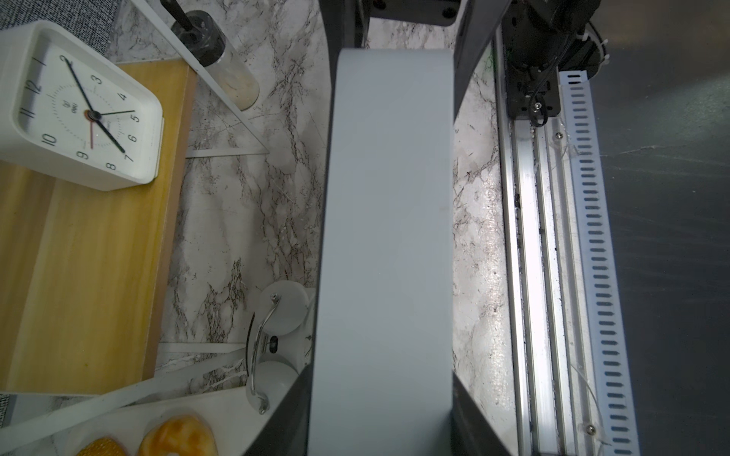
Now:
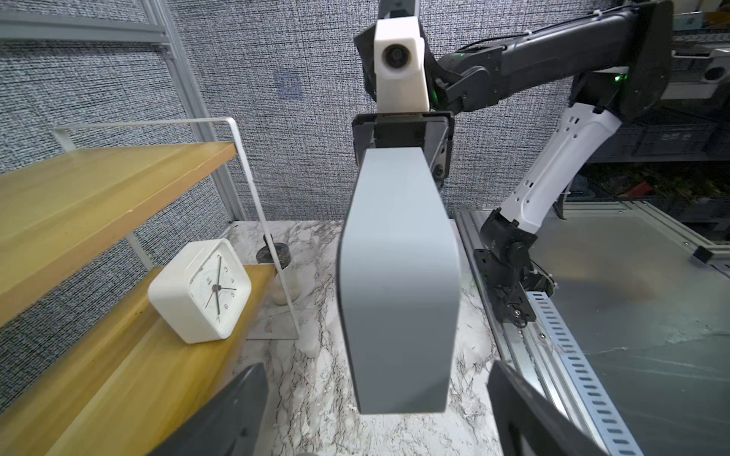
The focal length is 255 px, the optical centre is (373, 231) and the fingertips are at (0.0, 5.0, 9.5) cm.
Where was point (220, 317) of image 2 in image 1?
[129, 155]
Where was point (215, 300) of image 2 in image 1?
[102, 133]
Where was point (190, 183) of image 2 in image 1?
out of view
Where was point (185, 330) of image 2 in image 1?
[85, 178]
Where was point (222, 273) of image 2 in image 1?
[93, 89]
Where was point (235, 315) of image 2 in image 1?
[152, 149]
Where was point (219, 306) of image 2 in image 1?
[118, 141]
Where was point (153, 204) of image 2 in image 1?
out of view
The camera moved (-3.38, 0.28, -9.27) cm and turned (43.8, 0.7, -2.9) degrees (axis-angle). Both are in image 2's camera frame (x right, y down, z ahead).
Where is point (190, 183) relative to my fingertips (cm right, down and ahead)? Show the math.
In image 1: out of view, so can't triangulate
Depth ≈ 22.1 cm
Right of the camera ≈ -15.9 cm
Down from the camera ≈ -3.9 cm
Offset = (right, down, depth) - fingertips = (-15.9, -3.9, 22.1) - (0.0, 5.0, 9.5) = (-15.9, -8.9, 12.6) cm
If I closed now, would that point be between the fingertips? no
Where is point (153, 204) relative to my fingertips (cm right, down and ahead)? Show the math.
In image 1: out of view, so can't triangulate
Depth ≈ 18.6 cm
Right of the camera = (x - centre x) * depth / focal length = (153 - 373) * 18.6 / 255 = -16.0 cm
Down from the camera = (y - centre y) * depth / focal length = (204 - 231) * 18.6 / 255 = -2.0 cm
Offset = (right, down, depth) - fingertips = (-16.0, -2.0, 18.6) - (0.0, 5.0, 9.5) = (-16.0, -7.0, 9.1) cm
If I closed now, would that point be between the fingertips? no
